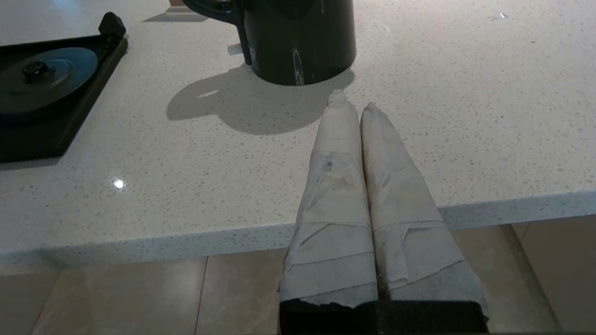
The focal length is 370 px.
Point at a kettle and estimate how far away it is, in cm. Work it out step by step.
Position in the image: (295, 2)
Edges: (190, 9), (353, 9)
Size in pixels = 353 − 190 = 163 px
True size ≈ 18.1 cm
Depth = focal length × true size ÷ size in pixels = 370 × 18.1 ÷ 163 = 41.1 cm
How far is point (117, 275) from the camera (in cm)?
121.3
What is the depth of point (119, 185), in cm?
35.8
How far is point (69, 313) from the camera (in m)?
1.126
